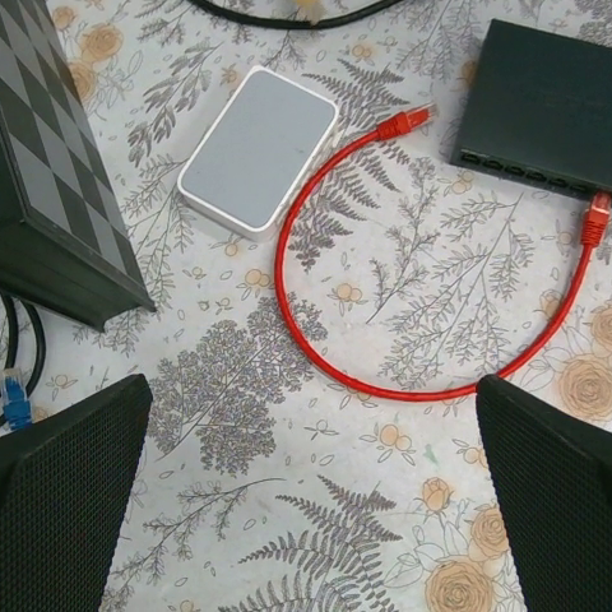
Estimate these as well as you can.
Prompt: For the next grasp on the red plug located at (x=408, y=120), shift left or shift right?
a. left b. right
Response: b

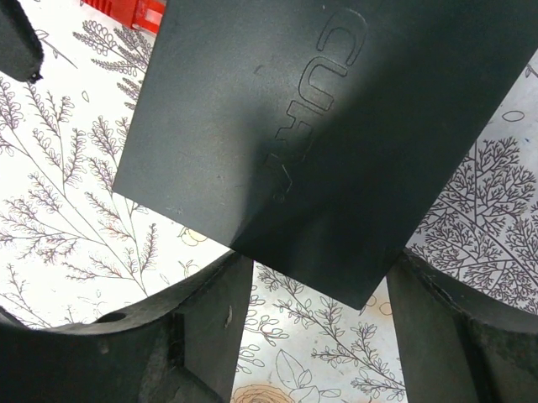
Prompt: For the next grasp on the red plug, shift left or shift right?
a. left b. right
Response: a

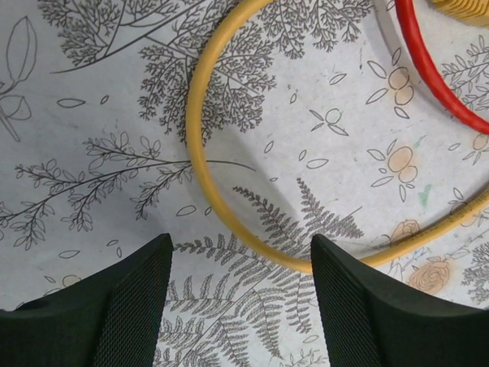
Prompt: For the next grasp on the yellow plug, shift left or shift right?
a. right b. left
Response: a

